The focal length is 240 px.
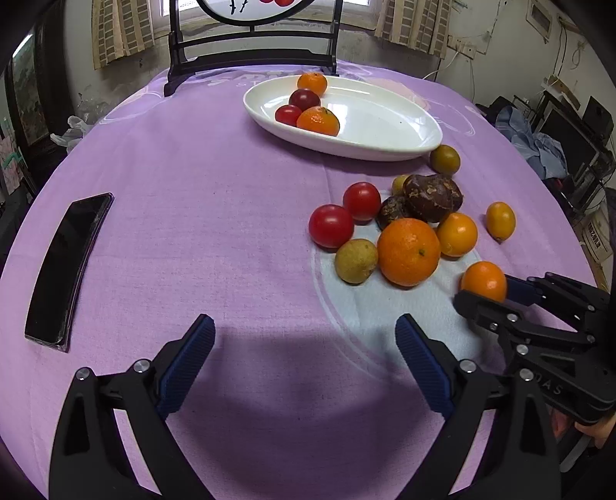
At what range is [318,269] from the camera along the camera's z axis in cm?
15.5

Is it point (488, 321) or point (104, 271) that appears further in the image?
point (104, 271)

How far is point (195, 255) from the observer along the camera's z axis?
153mm

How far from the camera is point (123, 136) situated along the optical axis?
238mm

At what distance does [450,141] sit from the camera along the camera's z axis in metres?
0.292

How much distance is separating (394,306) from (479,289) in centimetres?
6.2

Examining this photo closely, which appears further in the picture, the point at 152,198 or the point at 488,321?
the point at 152,198

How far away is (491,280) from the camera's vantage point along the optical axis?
0.405 ft

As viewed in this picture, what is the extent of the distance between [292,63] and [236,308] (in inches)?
19.97

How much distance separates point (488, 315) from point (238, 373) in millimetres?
152

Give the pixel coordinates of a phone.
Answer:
(64,265)

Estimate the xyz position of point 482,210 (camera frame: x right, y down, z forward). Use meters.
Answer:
(0.202, -0.048, 0.212)

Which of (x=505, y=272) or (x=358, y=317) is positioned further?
(x=505, y=272)

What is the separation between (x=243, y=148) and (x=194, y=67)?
0.378 metres

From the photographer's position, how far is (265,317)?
135mm

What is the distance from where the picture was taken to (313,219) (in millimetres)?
152

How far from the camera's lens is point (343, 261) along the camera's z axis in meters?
0.142

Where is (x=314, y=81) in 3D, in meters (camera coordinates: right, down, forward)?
(0.015, -0.256, 0.285)
